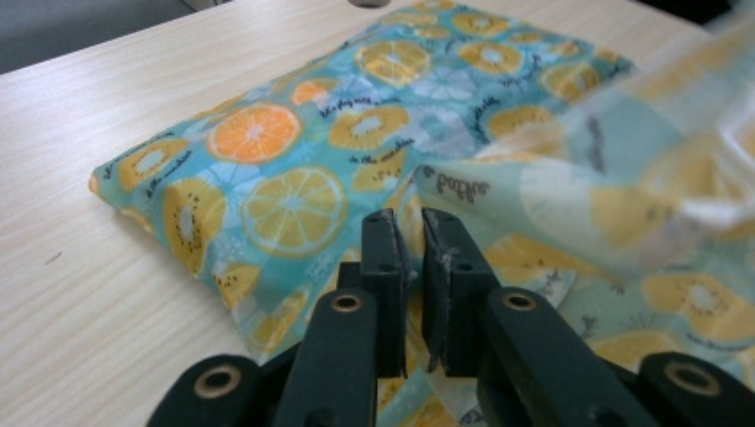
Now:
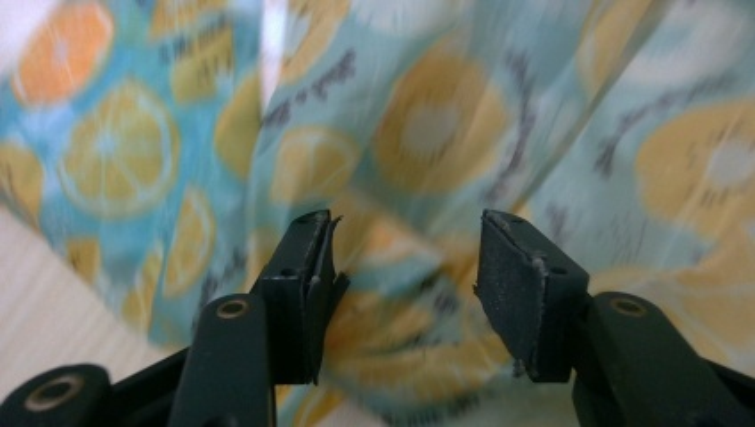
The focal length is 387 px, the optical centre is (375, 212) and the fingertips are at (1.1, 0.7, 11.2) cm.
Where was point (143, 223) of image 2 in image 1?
[301, 267]
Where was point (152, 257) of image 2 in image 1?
[300, 295]
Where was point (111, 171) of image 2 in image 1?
[289, 222]
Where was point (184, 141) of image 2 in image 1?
[349, 216]
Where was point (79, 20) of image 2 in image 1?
[272, 116]
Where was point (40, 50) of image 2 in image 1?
[235, 125]
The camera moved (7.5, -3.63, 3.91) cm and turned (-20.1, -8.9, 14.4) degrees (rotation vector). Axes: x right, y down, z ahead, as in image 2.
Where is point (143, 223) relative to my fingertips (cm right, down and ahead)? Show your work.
Match in image 1: (301, 267)
Lens distortion: small
With the camera's turn undone = (301, 267) rotated by (20.1, 8.9, -14.4) degrees = (360, 140)
Disparity in x = 360 - 143 = 217 px
Pixels from centre = 360 - 375 = -15 px
Depth = (focal length * move right - pixels from centre * move ahead) / disparity = (387 * 7.5 - (-15) * 3.91) / 217 = (2902.5 - (-58.65)) / 217 = 2961.15 / 217 = 13.6 cm
Right of the camera = (x - centre x) * depth / focal length = (143 - 375) * 13.6 / 387 = -8.2 cm
Down from the camera = (y - centre y) * depth / focal length = (223 - 212) * 13.6 / 387 = 0.4 cm
Offset = (right, down, depth) - fingertips = (-8.2, 0.4, 13.6) - (1.1, 0.7, 11.2) = (-9.3, -0.3, 2.4) cm
Between the fingers? no
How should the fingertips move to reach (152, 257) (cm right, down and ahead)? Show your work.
Match in image 1: (300, 295)
Lens distortion: small
With the camera's turn undone = (300, 295) rotated by (20.1, 8.9, -14.4) degrees = (367, 167)
Disparity in x = 367 - 152 = 215 px
Pixels from centre = 367 - 375 = -8 px
Depth = (focal length * move right - pixels from centre * move ahead) / disparity = (387 * 7.5 - (-8) * 3.91) / 215 = (2902.5 - (-31.28)) / 215 = 2933.78 / 215 = 13.6 cm
Right of the camera = (x - centre x) * depth / focal length = (152 - 375) * 13.6 / 387 = -7.8 cm
Down from the camera = (y - centre y) * depth / focal length = (257 - 212) * 13.6 / 387 = 1.6 cm
Offset = (right, down, depth) - fingertips = (-7.8, 1.6, 13.6) - (1.1, 0.7, 11.2) = (-8.9, 0.9, 2.4) cm
Between the fingers? no
